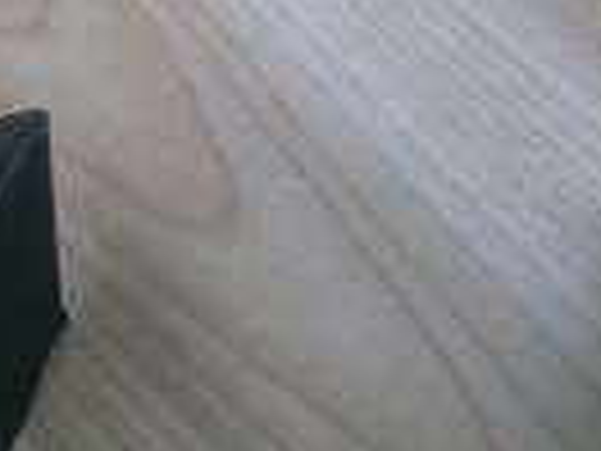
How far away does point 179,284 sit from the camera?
10.8cm

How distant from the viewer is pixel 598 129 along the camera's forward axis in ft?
0.38

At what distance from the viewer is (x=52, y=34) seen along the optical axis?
122mm

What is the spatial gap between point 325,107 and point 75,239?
0.107 feet

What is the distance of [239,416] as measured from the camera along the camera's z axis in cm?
10.3

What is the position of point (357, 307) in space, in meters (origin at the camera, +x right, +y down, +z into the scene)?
(0.006, 0.008, 0.107)

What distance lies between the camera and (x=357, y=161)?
11.4 cm

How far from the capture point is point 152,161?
0.12m

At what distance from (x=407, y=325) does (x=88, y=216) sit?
0.04m

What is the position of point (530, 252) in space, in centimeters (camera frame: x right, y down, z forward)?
(2.5, 0.3, 10.9)

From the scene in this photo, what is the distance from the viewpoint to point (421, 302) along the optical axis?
0.352ft

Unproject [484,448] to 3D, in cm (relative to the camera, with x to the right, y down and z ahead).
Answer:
(1.8, 2.2, 10.1)

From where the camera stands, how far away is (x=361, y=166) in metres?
0.11

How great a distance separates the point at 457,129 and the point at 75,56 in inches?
1.87

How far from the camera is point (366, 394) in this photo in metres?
0.10

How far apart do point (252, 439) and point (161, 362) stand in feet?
0.04
